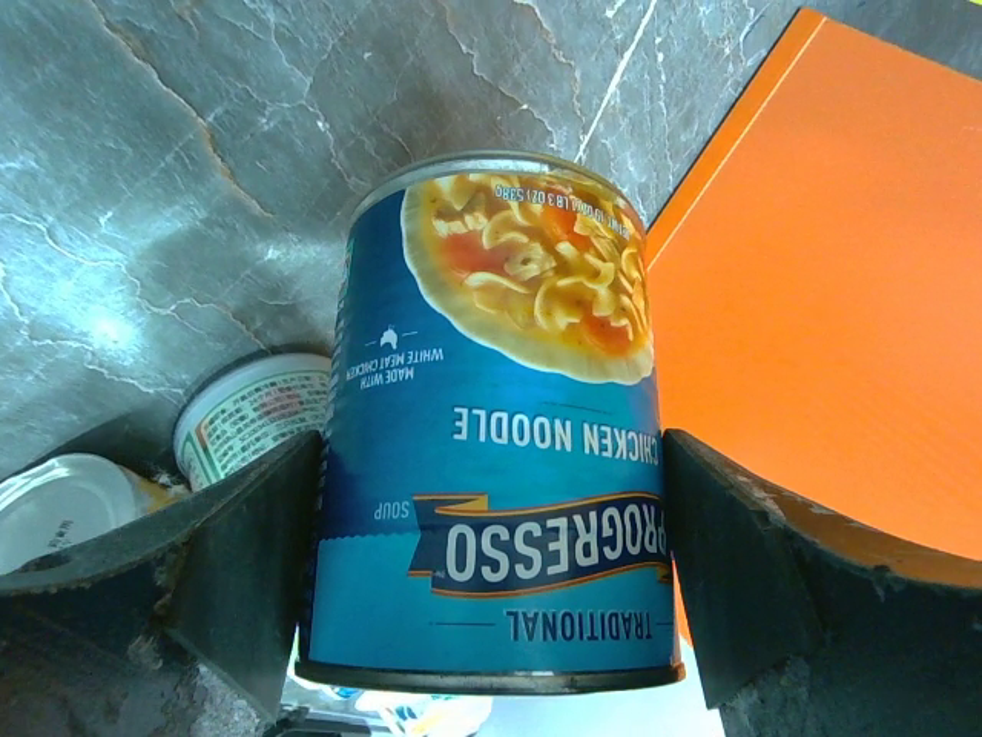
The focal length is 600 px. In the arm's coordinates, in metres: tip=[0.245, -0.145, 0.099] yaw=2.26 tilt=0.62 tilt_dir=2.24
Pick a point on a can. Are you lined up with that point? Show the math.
Can: pixel (493, 559)
Where the gripper would land if it went straight down: (335, 257)
Offset right in the picture ≈ -0.023 m (measured parallel to the ground, though from here the point appears right of the landing spot)
Offset up in the picture ≈ 0.035 m (measured parallel to the ground, though from here the point appears below the landing spot)
Picture right, in the arm's axes = (cos(yaw), sin(yaw)) = (cos(2.26), sin(2.26)) = (-0.636, 0.772)
Picture up, in the arm's axes = (-sin(yaw), cos(yaw)) = (-0.772, -0.636)
Move = offset right × picture right + offset up × picture up = -0.023 × (-0.636, 0.772) + 0.035 × (-0.772, -0.636) = (-0.012, -0.040) m
New position = tip + move = (0.245, -0.145) + (-0.012, -0.040) = (0.233, -0.185) m
Length of the move = √((-0.012)² + (-0.040)²) = 0.042 m
Lined up (within 0.02 m)? 0.042 ≥ 0.02, so no
